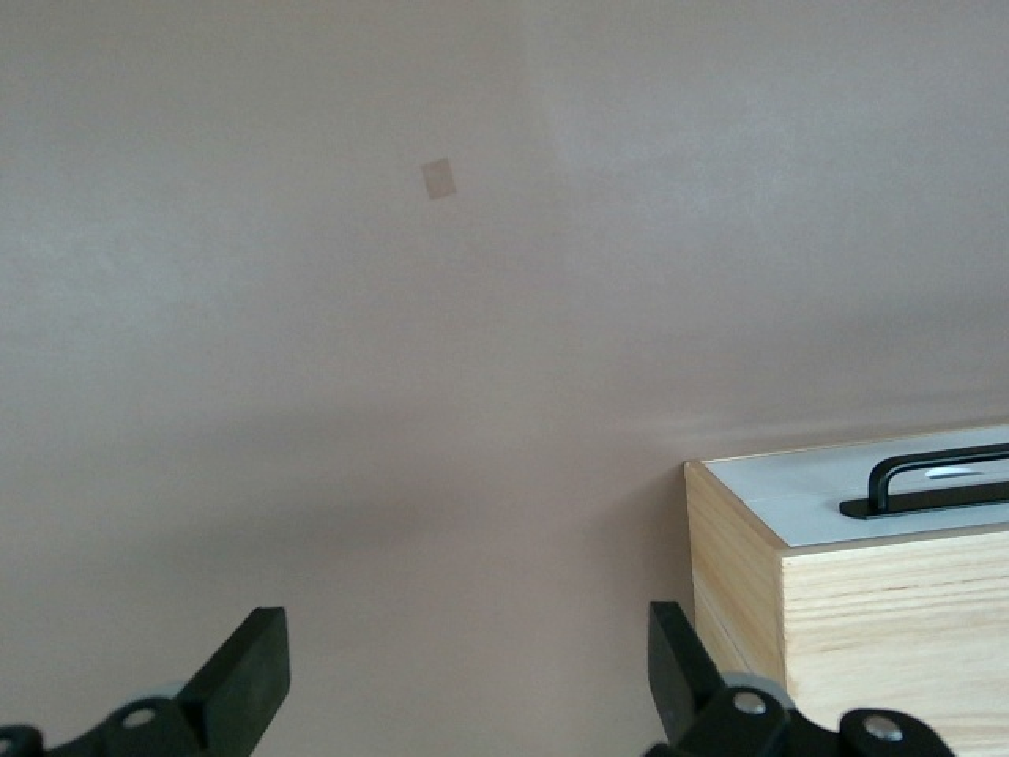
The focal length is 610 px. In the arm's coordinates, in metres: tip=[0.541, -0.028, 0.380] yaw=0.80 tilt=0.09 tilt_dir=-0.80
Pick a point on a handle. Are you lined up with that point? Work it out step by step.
Handle: at (877, 503)
Spot straight below the gripper: (499, 381)
Offset right in the image: about 0.250 m
Offset up in the image: about -0.060 m
Image right, in the arm's axes = (cos(yaw), sin(yaw)) = (cos(0.80), sin(0.80)) = (0.697, 0.717)
Image up, in the arm's axes = (-sin(yaw), cos(yaw)) = (-0.717, 0.697)
Move = offset right * image right + offset up * image up = 0.250 * (0.697, 0.717) + (-0.060) * (-0.717, 0.697) = (0.217, 0.137) m
Target = tip + move = (0.541, -0.028) + (0.217, 0.137) = (0.758, 0.109) m
Distance to move = sqrt(0.217^2 + 0.137^2) = 0.257 m
Lined up (within 0.02 m)? 0.257 >= 0.02, so no
